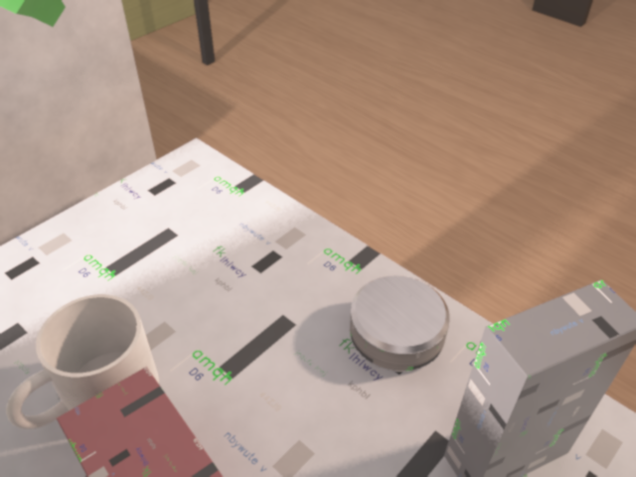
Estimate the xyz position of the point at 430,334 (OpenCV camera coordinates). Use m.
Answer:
(0.093, 0.079, 0.516)

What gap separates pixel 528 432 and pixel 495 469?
42 millimetres

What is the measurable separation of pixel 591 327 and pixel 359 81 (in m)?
2.183

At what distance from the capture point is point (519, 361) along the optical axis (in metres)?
0.345

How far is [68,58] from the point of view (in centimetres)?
72.8

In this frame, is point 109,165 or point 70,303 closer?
point 70,303

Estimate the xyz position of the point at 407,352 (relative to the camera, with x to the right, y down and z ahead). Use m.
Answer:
(0.073, 0.093, 0.507)

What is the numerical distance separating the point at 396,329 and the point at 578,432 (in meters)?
0.156

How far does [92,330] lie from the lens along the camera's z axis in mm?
512

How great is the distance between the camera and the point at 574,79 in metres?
2.467

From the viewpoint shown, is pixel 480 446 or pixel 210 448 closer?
pixel 480 446

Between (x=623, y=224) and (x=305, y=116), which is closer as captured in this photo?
(x=623, y=224)

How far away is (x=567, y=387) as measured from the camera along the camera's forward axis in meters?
0.378

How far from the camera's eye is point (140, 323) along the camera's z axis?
47.0 centimetres

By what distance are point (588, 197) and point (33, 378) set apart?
6.101 ft

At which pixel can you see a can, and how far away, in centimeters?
(398, 323), 52.4 centimeters

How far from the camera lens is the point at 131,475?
0.384 metres

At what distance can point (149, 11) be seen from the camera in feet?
8.729
